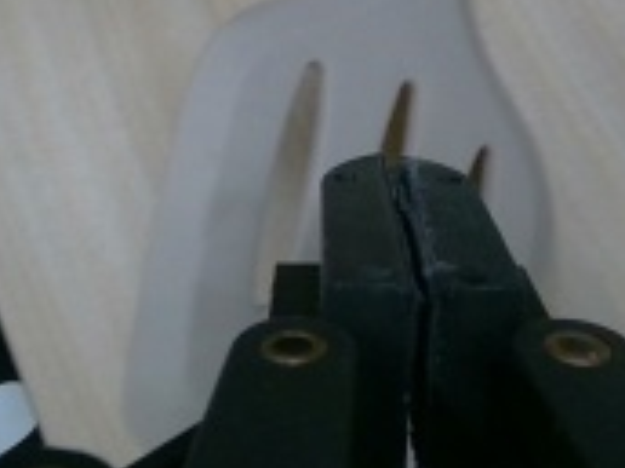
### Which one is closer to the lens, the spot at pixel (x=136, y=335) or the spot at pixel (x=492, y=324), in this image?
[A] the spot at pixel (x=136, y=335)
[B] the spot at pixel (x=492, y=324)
B

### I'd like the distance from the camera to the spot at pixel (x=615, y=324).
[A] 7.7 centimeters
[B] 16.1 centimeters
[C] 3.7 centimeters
B

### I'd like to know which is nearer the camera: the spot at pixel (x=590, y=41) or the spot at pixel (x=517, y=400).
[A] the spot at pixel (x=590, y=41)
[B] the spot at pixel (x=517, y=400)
B

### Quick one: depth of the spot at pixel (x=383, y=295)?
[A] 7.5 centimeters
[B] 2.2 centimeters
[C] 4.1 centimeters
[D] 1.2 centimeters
A

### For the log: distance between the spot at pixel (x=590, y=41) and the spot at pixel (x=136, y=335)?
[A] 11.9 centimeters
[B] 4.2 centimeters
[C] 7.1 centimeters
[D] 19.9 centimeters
A

